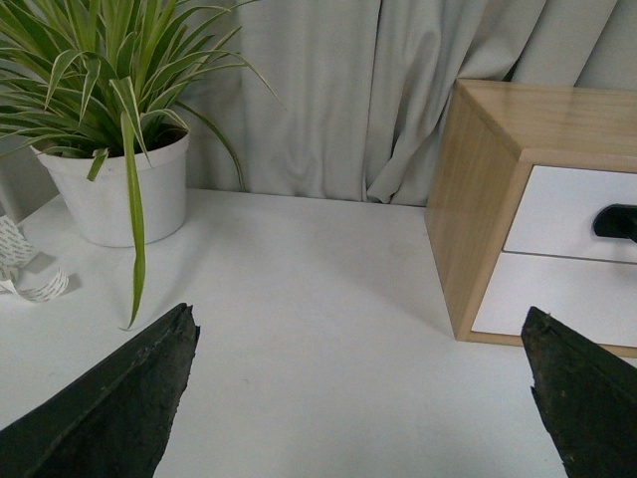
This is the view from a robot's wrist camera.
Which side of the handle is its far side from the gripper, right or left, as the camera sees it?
right
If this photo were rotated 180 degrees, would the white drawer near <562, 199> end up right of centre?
no
